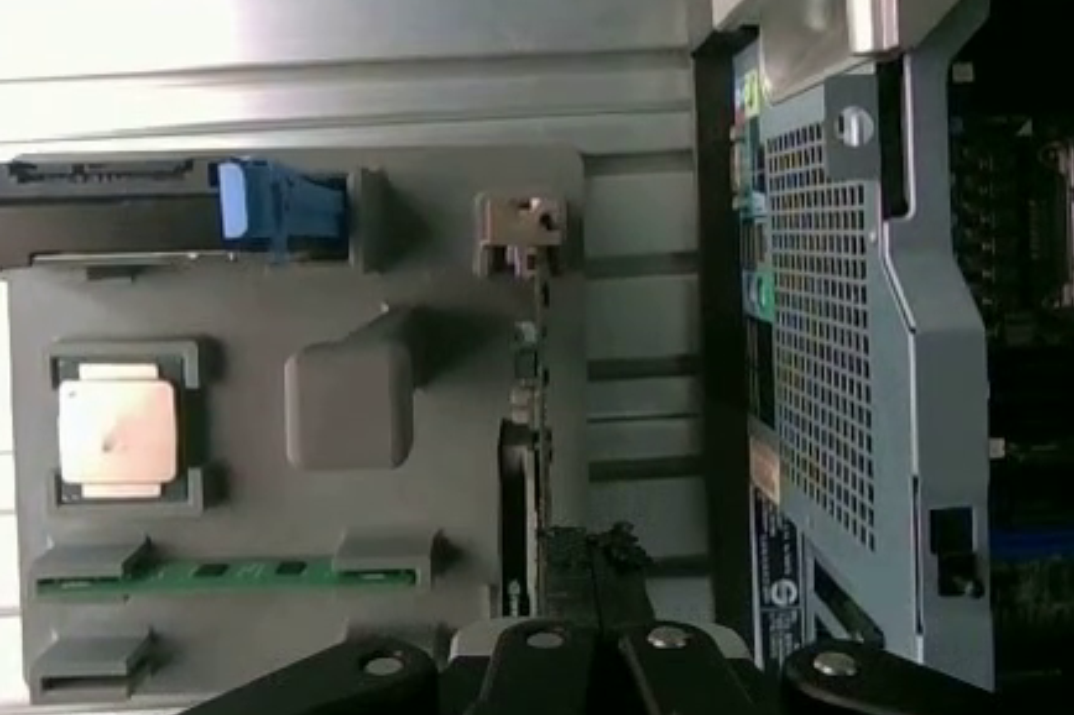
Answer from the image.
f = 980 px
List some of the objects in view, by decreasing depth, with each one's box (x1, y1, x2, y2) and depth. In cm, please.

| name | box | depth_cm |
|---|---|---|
| gray parts tray | [10, 146, 586, 700] | 37.3 |
| computer processor | [49, 339, 208, 510] | 35.4 |
| green RAM module | [37, 559, 418, 599] | 35.1 |

